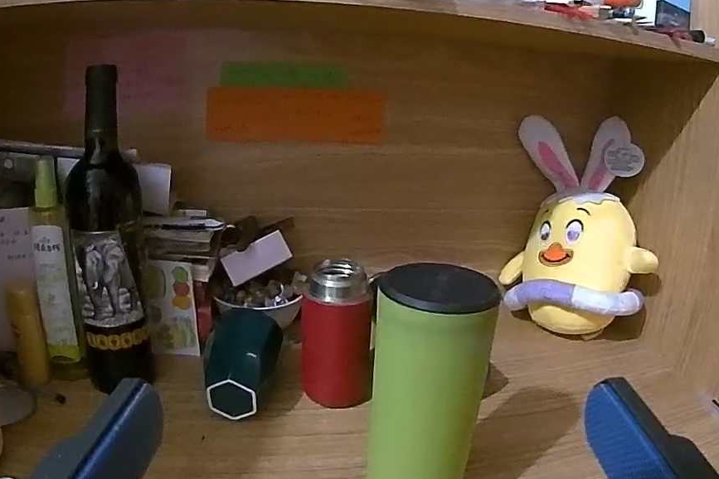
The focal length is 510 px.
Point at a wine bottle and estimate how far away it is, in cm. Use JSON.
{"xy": [105, 183], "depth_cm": 38.1}
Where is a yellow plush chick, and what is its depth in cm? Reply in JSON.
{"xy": [580, 258], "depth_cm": 55.5}
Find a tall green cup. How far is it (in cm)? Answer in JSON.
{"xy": [437, 314], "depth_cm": 24.1}
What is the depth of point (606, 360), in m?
0.543
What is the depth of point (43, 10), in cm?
32.3
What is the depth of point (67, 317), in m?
0.414
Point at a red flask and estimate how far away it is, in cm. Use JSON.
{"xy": [335, 302], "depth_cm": 41.5}
